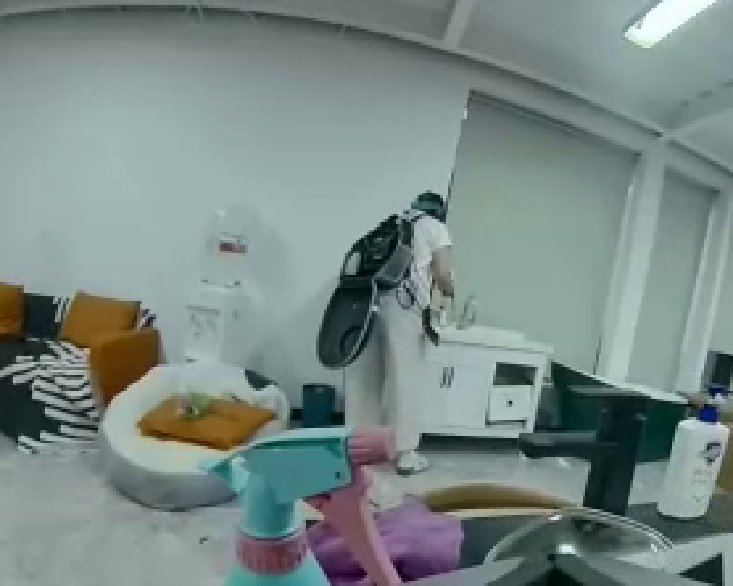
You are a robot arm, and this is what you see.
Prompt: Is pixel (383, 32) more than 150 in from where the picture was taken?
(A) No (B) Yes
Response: (A)

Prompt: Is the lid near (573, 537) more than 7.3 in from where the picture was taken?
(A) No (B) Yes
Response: (B)

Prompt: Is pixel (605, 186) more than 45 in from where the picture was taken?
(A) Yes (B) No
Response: (A)

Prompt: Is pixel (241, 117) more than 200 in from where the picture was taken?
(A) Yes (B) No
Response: (B)

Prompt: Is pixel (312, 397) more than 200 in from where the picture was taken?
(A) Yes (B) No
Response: (B)

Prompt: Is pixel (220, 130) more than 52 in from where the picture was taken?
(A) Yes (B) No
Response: (A)

